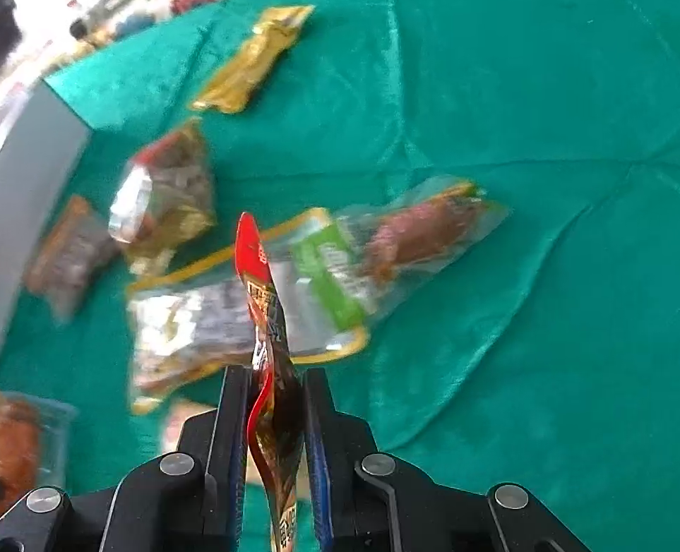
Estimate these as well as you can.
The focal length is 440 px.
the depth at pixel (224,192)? around 31.1 centimetres
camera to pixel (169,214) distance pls around 25.7 centimetres
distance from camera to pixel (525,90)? around 27.2 centimetres
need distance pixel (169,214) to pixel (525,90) around 26.0 centimetres
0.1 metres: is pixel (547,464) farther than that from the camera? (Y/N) Y
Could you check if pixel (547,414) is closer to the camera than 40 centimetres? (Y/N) Y
